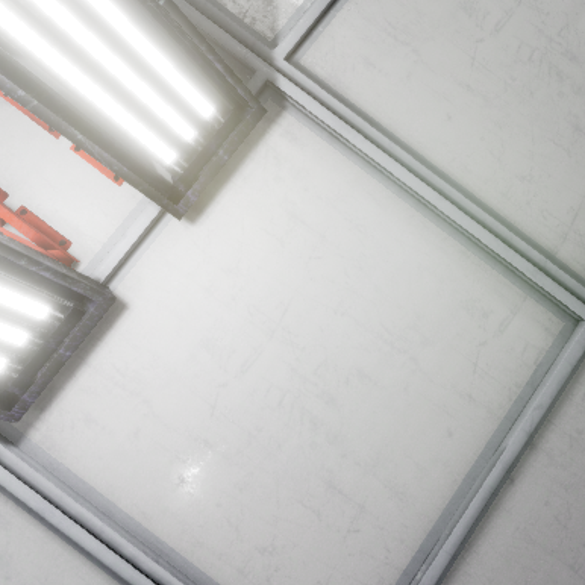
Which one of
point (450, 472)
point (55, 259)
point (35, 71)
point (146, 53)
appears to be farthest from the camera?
point (450, 472)

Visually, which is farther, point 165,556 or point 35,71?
point 165,556

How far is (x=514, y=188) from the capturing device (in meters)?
2.21

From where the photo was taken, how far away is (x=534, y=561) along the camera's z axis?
2.29 metres

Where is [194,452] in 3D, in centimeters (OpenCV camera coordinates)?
(-41, 65, 219)

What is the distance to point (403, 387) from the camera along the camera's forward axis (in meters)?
2.22

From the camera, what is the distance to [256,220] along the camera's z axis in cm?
216

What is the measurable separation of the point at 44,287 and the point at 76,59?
0.86m

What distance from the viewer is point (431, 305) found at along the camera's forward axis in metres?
2.21

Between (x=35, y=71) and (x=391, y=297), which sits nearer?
(x=35, y=71)

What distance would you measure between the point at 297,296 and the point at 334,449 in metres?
0.67

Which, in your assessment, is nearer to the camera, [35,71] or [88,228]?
[35,71]

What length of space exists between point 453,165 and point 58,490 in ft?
7.16

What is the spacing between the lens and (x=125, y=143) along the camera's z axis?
5.72ft

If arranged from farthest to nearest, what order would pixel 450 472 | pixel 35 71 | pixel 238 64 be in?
pixel 450 472 → pixel 238 64 → pixel 35 71

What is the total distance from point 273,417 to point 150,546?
71cm

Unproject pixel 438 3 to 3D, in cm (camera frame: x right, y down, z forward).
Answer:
(71, -140, 214)

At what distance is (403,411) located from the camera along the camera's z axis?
7.32 feet

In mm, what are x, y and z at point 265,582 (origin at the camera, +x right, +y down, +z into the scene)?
(-106, 1181, 2235)

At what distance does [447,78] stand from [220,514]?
2195mm

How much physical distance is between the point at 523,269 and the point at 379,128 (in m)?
0.91

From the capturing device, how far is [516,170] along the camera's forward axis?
7.23 feet

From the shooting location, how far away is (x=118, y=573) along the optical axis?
7.04 ft
